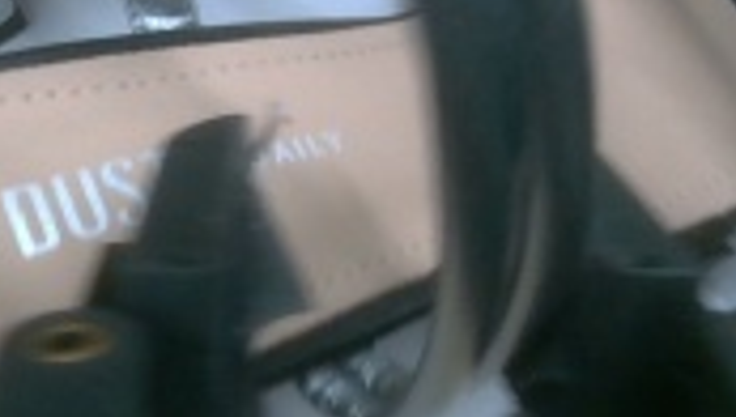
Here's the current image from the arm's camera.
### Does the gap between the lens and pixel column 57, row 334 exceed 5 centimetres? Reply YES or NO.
YES

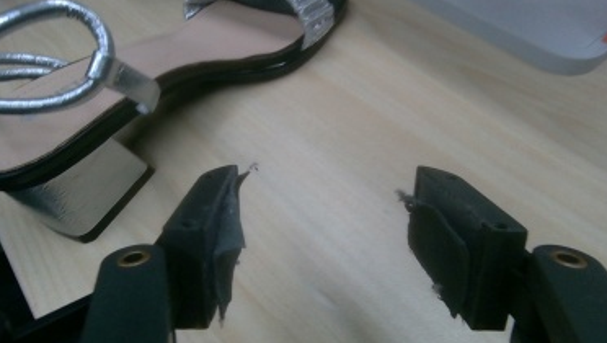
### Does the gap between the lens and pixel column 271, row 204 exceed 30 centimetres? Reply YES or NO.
NO

